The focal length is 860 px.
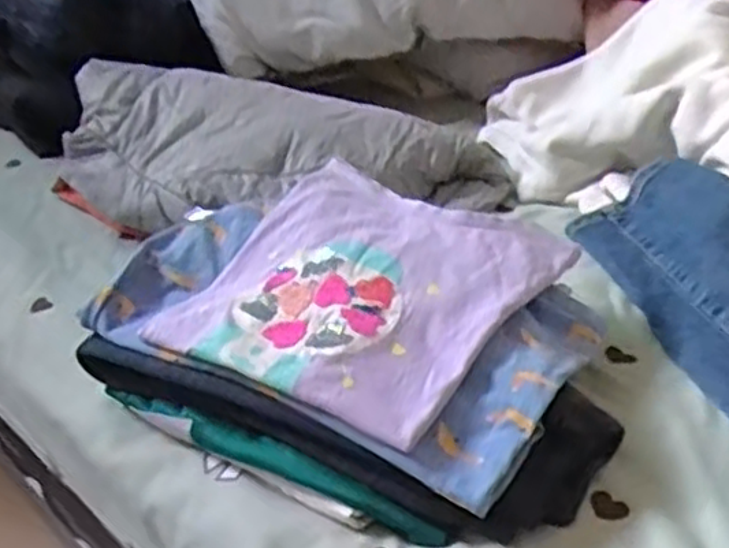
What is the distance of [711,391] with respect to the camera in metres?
0.634

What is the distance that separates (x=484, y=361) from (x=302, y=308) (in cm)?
13.4

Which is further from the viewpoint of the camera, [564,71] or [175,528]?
[564,71]

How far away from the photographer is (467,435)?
53.9 centimetres

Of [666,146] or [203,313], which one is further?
[666,146]

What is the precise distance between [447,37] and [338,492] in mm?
827

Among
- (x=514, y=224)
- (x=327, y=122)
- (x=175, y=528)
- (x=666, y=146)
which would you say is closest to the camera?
(x=175, y=528)

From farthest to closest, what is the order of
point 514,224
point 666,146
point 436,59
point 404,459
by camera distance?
point 436,59 → point 666,146 → point 514,224 → point 404,459

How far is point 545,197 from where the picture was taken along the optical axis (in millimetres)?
975

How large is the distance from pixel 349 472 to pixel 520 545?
114 millimetres

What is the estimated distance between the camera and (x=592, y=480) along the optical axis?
0.566 meters

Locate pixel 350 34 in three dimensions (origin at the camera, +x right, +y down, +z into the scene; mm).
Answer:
(-19, -339, 1235)

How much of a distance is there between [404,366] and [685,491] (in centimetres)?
20.1

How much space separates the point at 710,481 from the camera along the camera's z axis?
56.8 centimetres

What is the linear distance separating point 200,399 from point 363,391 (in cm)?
13.1

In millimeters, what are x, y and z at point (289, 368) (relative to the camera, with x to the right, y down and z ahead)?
(-49, 62, 566)

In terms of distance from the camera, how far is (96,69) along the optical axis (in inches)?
45.93

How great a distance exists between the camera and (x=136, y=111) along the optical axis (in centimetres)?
107.9

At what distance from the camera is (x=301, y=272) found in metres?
0.647

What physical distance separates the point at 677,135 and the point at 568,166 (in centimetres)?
12.3

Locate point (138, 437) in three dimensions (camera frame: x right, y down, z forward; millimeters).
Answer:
(-179, 130, 681)

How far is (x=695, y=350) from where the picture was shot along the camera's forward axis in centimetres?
67.6

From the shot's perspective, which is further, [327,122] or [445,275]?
[327,122]
